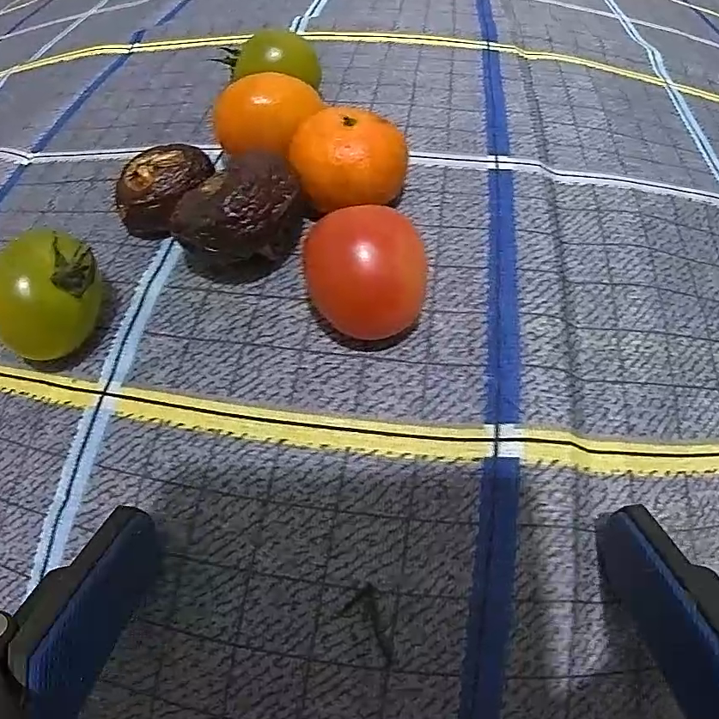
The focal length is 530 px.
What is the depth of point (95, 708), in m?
0.087
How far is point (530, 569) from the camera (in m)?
0.107
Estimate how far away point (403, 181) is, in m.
0.160
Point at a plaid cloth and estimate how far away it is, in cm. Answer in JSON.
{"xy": [598, 307], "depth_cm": 14.6}
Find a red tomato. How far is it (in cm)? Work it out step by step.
Pixel: (365, 272)
Opposite edges: (354, 205), (377, 343)
Apparent span = sqrt((377 - 354)**2 + (343 - 205)**2) = 140 px
Real span ~ 3.5 cm
Depth = focal length * real span / apparent span = 530 * 3.5 / 140 = 13.2 cm
